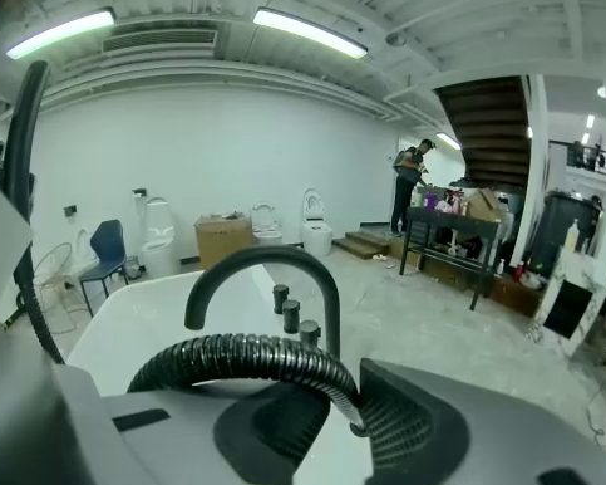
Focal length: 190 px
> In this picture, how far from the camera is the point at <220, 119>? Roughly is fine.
approximately 238 centimeters
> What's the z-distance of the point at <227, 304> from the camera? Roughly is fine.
approximately 89 centimeters
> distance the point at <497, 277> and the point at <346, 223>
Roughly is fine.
approximately 264 centimeters
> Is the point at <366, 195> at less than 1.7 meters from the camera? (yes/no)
no
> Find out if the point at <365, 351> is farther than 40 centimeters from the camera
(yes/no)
yes
